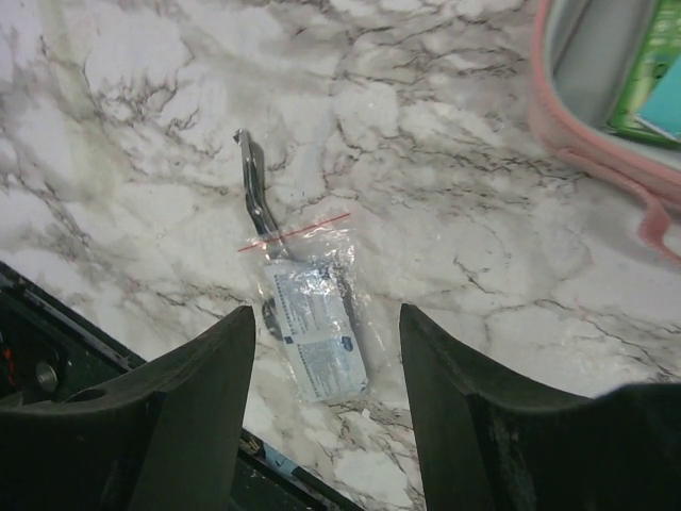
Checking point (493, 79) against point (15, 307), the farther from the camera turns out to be point (15, 307).
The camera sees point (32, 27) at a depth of 34.3 cm.
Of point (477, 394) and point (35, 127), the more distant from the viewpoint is point (35, 127).
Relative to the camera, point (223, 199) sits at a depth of 30.1 cm.
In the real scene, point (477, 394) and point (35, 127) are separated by 43.7 cm, point to point.
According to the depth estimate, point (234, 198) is 29.7 cm from the camera.
